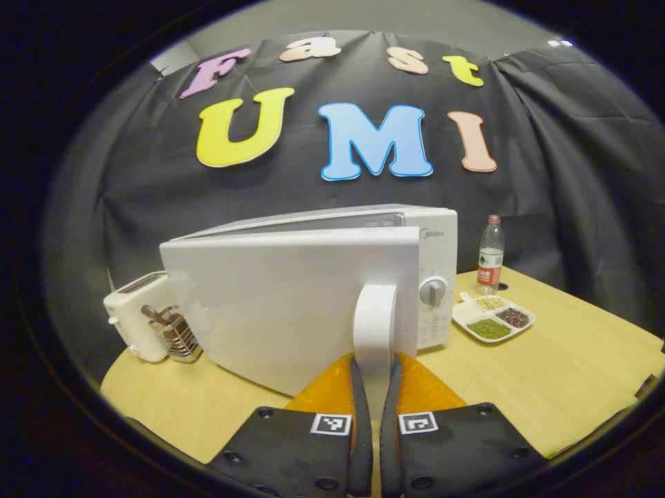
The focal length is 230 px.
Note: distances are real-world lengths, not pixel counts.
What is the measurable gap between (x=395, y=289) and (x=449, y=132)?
2.620 ft

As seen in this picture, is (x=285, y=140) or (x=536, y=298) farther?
(x=285, y=140)

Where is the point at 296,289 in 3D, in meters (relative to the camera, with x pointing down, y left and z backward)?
(0.034, 0.027, -0.162)

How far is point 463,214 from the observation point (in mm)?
658

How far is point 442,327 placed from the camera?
30.2cm

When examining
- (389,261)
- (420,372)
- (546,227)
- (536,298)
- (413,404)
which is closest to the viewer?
(413,404)

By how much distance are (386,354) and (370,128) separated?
2.333ft

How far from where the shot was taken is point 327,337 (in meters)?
0.165

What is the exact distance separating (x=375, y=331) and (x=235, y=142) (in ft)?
2.300

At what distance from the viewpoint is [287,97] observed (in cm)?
55.2

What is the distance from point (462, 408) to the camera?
0.055 meters

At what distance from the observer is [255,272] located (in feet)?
0.572

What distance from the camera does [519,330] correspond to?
29.0 centimetres

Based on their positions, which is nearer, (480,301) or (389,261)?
(389,261)

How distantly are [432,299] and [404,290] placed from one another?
17.7cm

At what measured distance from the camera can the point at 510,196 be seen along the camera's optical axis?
25.45 inches

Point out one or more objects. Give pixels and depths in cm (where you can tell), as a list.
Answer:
- red-labelled bottle (490, 253): 44.0 cm
- dial (433, 290): 27.2 cm
- white microwave oven (316, 290): 15.5 cm
- wooden table (571, 373)
- white door handle (375, 325): 11.6 cm

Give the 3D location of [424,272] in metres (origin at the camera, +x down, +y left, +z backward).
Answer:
(0.036, -0.120, -0.269)
